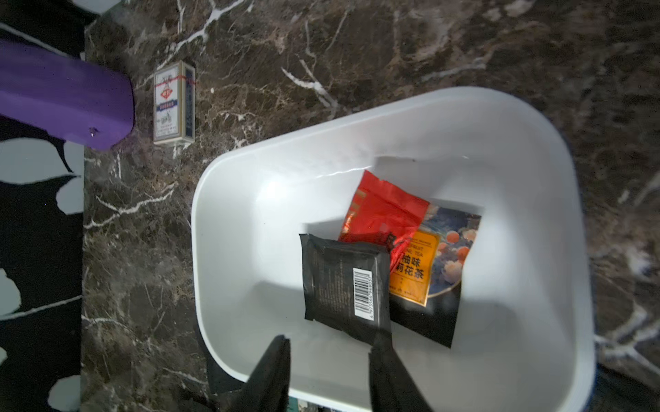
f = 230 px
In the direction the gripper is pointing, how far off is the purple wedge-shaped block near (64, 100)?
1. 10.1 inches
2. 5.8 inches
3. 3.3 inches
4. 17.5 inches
1. 10.1 inches
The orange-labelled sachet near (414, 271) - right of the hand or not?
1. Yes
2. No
1. Yes
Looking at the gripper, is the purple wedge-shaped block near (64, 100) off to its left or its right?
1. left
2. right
1. left
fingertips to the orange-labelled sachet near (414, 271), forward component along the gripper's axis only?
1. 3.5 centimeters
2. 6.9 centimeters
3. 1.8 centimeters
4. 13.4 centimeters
2. 6.9 centimeters
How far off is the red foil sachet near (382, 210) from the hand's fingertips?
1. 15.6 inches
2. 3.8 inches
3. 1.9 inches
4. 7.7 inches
2. 3.8 inches
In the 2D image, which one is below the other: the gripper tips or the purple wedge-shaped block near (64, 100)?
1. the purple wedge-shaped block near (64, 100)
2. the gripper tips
2. the gripper tips
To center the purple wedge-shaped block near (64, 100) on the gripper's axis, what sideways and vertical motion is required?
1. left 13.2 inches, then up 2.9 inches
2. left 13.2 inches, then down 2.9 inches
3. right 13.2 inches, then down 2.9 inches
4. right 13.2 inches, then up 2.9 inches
1. left 13.2 inches, then up 2.9 inches
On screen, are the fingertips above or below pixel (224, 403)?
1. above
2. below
1. above
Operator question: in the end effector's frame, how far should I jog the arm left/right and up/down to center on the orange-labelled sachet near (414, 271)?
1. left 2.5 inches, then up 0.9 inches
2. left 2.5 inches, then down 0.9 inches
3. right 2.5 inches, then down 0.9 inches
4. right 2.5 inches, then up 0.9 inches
3. right 2.5 inches, then down 0.9 inches
